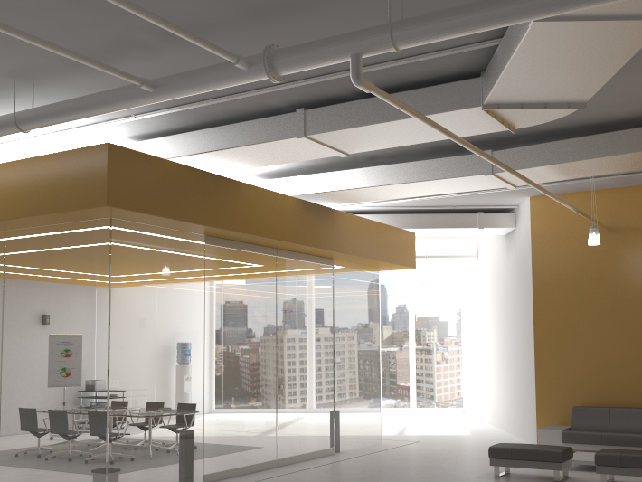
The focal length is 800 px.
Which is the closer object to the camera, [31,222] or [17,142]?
[31,222]

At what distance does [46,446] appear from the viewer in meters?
9.47

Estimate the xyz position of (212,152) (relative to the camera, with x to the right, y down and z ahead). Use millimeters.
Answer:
(-1309, -1061, 9691)

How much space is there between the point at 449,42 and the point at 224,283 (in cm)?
509

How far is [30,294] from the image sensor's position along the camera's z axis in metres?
9.90

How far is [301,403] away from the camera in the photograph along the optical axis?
1253cm

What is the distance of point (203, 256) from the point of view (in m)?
10.7

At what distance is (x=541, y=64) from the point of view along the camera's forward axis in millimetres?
6816

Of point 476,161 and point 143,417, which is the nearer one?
point 143,417

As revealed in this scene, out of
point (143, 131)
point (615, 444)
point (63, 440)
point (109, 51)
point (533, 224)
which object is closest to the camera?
point (109, 51)

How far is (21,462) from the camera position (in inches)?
381

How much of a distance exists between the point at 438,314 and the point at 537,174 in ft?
40.1

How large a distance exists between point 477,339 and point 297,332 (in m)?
8.62

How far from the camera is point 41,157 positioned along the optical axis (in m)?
9.26

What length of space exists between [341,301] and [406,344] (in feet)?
29.5

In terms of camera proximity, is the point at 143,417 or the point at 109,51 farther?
the point at 143,417

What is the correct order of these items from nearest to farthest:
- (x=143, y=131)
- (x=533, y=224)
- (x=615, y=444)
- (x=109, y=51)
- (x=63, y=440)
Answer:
1. (x=109, y=51)
2. (x=63, y=440)
3. (x=143, y=131)
4. (x=615, y=444)
5. (x=533, y=224)

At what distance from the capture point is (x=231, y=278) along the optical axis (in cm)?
1124

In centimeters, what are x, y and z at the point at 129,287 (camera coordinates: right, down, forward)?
(-227, 55, 950)

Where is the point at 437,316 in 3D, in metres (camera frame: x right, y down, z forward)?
(3.26, 2.11, 22.46)

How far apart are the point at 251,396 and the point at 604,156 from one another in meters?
5.73

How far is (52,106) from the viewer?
7.85 metres

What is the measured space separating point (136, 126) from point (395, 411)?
1425 cm
